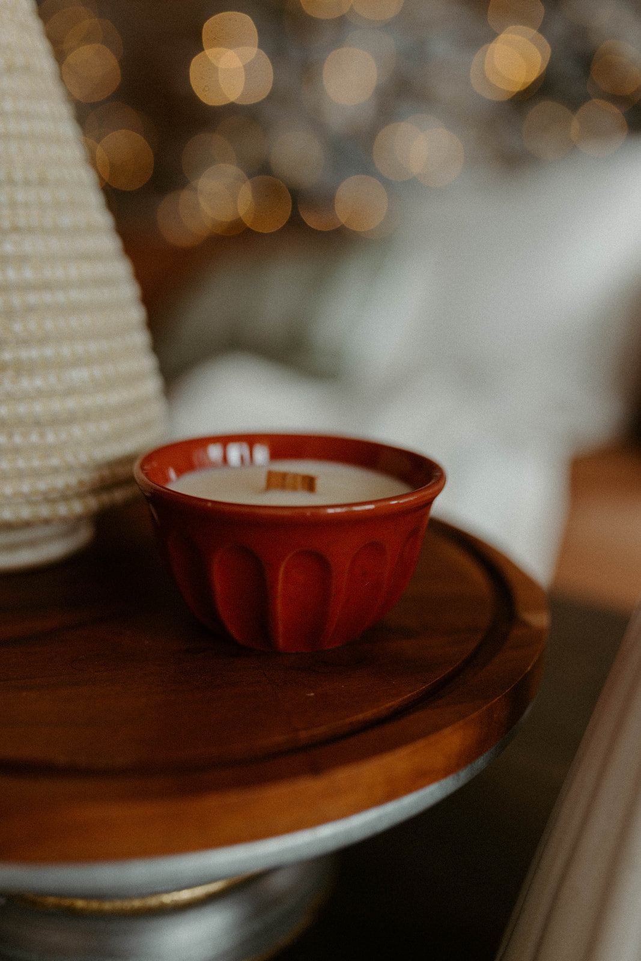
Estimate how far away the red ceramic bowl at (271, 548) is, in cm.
28.1
